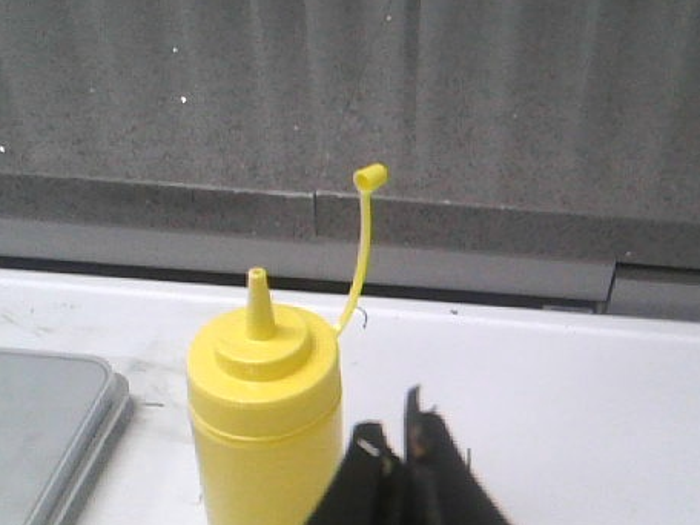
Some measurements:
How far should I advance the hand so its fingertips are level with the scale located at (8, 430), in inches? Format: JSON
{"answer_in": 10}
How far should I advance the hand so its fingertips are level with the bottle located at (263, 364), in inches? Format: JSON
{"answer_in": 6}
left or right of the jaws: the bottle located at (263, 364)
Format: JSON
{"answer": "left"}
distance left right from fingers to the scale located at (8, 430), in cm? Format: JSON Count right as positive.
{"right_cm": -21}
